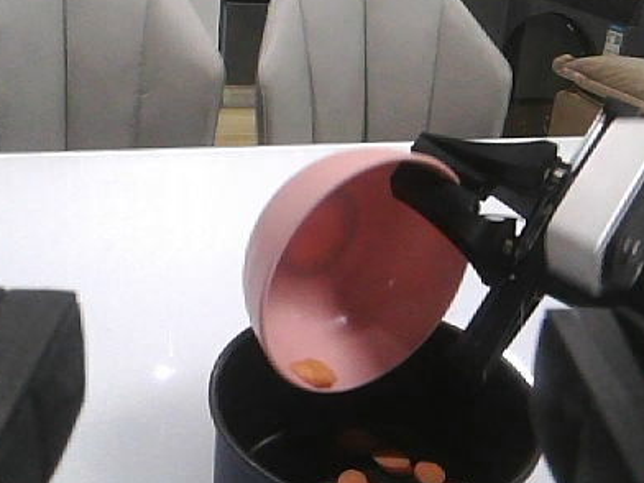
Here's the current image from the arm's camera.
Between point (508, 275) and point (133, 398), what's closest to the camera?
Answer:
point (508, 275)
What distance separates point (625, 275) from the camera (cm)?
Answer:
32.4
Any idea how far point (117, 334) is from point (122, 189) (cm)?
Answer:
27.0
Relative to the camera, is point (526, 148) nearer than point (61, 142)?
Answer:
yep
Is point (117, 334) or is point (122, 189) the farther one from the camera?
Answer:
point (122, 189)
